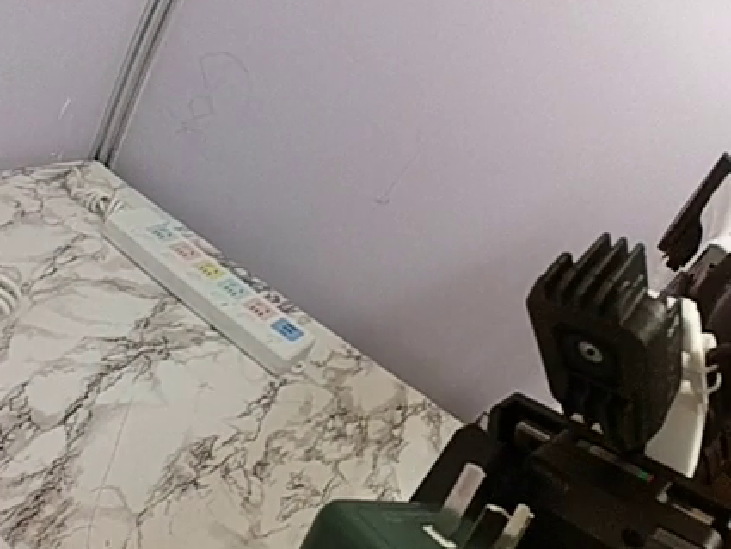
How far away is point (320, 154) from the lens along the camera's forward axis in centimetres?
78.7

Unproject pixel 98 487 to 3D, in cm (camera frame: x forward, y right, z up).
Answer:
(39.4, -20.5, -16.2)

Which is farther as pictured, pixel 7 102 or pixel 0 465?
pixel 7 102

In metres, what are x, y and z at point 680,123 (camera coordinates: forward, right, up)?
(0.630, 0.386, 0.190)

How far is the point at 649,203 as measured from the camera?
66.3cm

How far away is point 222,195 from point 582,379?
0.77 metres

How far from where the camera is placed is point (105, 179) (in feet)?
2.71

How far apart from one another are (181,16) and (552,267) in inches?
33.38

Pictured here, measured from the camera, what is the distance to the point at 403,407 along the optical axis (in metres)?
0.72

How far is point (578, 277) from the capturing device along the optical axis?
0.433 feet

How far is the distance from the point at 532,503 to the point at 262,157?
0.72m

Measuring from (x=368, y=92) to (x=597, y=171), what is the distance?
1.024 feet

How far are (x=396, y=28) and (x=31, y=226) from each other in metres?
0.52

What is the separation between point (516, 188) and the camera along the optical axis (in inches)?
28.12

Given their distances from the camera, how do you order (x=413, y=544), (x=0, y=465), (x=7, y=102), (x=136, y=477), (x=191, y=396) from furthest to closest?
(x=7, y=102), (x=191, y=396), (x=136, y=477), (x=0, y=465), (x=413, y=544)

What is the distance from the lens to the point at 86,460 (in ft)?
1.34

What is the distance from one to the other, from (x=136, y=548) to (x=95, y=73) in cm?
69.0

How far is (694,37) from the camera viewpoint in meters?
0.60

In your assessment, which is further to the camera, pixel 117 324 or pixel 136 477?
pixel 117 324

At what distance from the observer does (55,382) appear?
1.504ft

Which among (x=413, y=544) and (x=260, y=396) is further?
(x=260, y=396)

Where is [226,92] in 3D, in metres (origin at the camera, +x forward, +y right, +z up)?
(0.814, -0.204, 0.270)

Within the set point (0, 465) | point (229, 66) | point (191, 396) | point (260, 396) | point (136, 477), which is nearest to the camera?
point (0, 465)
